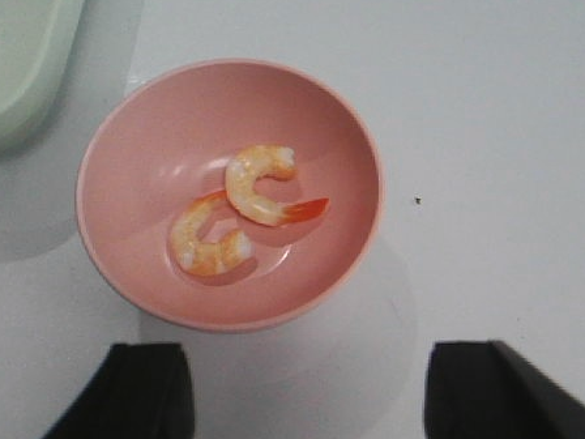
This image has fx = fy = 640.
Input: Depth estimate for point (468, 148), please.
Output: around 360mm
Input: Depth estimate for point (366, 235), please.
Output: around 279mm
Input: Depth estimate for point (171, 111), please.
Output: around 312mm
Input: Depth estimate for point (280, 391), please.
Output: around 302mm
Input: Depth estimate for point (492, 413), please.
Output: around 90mm
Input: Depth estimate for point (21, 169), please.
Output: around 352mm
